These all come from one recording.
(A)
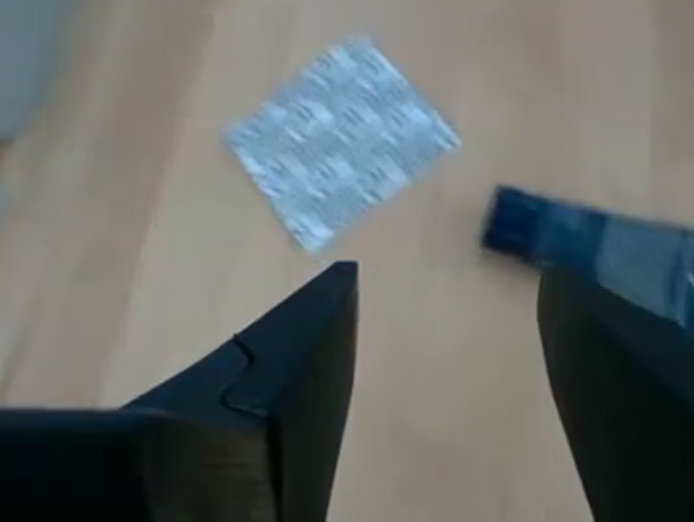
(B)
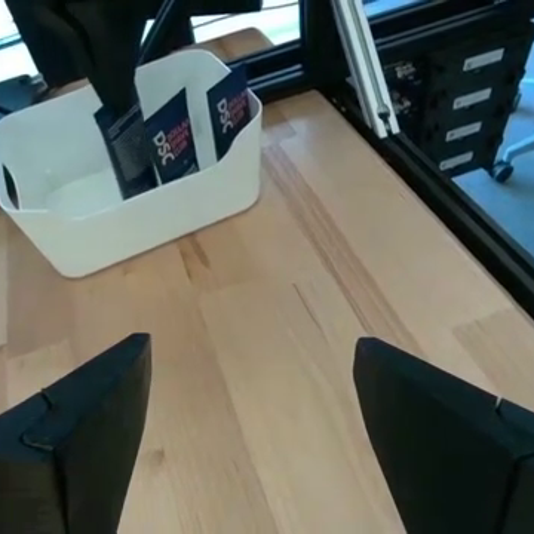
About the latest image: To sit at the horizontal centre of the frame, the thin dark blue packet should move right.
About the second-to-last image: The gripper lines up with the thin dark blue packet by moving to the right.
